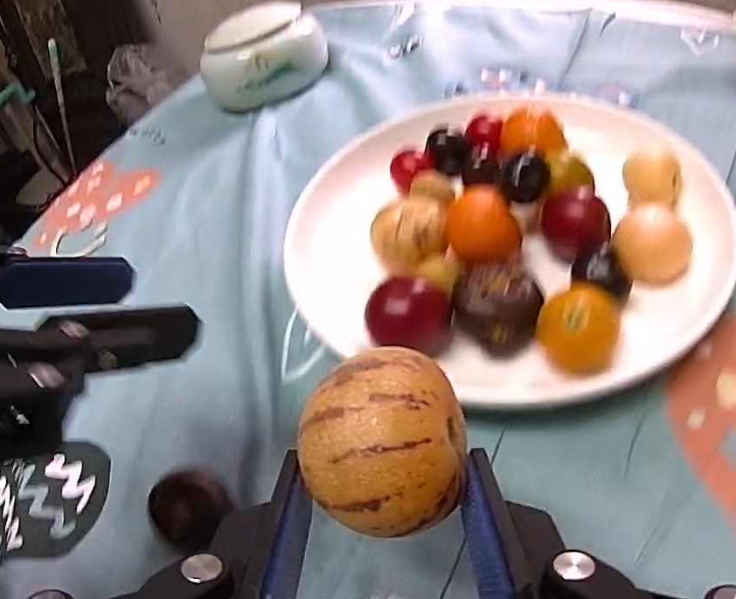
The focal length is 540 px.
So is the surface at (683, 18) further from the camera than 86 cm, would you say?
no
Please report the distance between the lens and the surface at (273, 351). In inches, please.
approx. 11.5 in
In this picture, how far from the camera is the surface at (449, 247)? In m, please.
approx. 0.275 m
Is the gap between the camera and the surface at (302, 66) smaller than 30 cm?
no
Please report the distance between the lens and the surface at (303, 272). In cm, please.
approx. 28.8 cm
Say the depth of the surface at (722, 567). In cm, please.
approx. 15.8 cm
